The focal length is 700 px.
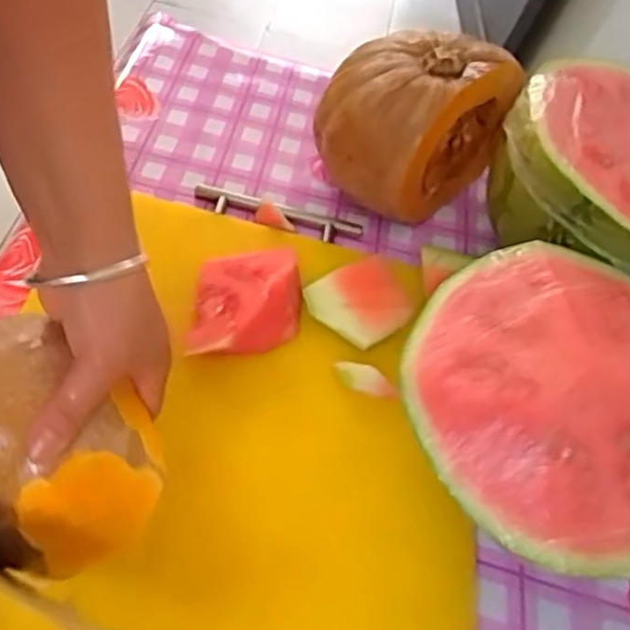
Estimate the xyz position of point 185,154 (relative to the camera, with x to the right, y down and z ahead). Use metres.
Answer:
(-0.123, -0.153, 0.648)

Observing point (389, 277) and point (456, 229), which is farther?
point (456, 229)

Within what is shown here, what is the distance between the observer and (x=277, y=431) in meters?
0.52

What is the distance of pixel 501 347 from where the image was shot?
1.549 ft

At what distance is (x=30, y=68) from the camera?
32.8cm

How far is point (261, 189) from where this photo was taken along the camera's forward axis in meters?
0.64

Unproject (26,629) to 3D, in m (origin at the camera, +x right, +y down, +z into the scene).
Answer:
(-0.162, 0.173, 0.395)

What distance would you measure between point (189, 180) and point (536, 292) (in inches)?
12.05

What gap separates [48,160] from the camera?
1.125ft

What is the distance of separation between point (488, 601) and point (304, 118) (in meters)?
0.44

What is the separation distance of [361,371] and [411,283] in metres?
0.10

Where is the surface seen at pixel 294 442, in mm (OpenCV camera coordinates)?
(-18, 86, 520)

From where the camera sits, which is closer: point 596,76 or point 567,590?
point 567,590

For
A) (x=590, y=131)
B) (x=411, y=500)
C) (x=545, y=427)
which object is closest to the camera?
(x=545, y=427)

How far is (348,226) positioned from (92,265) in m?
0.32

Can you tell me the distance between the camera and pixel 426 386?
1.560 ft

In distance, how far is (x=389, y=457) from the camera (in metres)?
0.51

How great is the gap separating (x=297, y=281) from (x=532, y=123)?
20.5 cm

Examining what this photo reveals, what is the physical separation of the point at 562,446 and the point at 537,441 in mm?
13

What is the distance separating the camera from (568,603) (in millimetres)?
510

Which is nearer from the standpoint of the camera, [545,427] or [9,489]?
[9,489]

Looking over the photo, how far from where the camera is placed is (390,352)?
21.42 inches

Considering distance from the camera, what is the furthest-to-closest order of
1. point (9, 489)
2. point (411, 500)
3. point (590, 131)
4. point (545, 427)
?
point (590, 131), point (411, 500), point (545, 427), point (9, 489)
